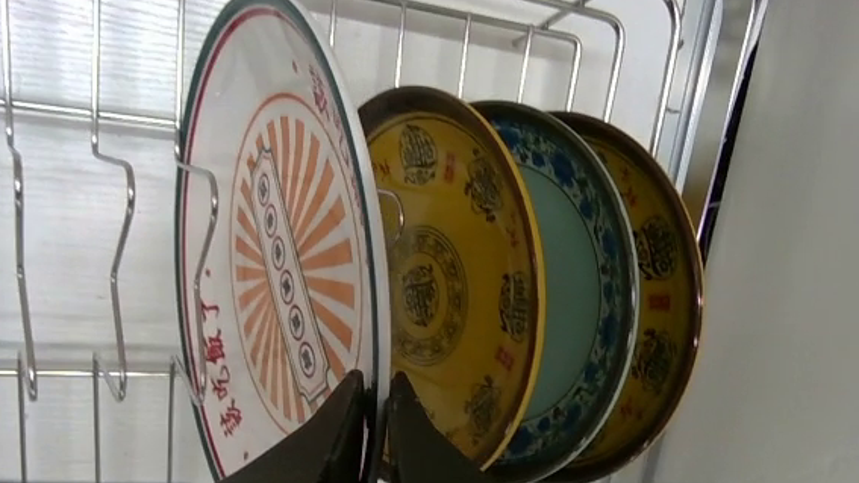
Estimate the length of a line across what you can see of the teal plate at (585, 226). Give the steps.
Physical size ≈ 11.7 cm
Opposite edges: (553, 119), (566, 462)
Apparent size = √((566 − 553)² + (462 − 119)²) = 343 px
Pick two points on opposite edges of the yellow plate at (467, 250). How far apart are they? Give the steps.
Physical size ≈ 12.5 cm
Opposite edges: (439, 92), (487, 467)
Apparent size = √((487 − 439)² + (467 − 92)²) = 378 px
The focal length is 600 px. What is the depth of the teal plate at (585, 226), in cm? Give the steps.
Depth = focal length × physical size ÷ apparent size = 600 × 11.7 ÷ 343 = 20.5 cm
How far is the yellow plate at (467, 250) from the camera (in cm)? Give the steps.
Depth = focal length × physical size ÷ apparent size = 600 × 12.5 ÷ 378 = 19.8 cm
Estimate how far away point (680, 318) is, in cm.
20.6
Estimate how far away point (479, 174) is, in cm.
19.9
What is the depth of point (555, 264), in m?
0.21
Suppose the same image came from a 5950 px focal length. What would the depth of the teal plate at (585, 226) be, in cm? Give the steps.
Depth = focal length × physical size ÷ apparent size = 5950 × 11.7 ÷ 343 = 203.0 cm
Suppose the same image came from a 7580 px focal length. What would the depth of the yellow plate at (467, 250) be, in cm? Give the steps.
Depth = focal length × physical size ÷ apparent size = 7580 × 12.5 ÷ 378 = 250.7 cm
